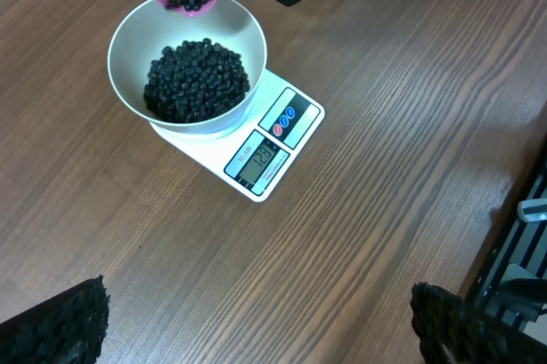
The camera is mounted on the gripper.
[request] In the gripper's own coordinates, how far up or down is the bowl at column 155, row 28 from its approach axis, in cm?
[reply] 6.6 cm up
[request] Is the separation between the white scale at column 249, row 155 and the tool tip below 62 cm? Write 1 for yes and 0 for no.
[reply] 1
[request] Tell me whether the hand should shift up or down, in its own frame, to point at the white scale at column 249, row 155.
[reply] down
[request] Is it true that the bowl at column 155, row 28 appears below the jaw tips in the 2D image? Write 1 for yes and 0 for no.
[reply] 0
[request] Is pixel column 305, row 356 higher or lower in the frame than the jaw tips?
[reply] lower
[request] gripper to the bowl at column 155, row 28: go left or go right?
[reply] left
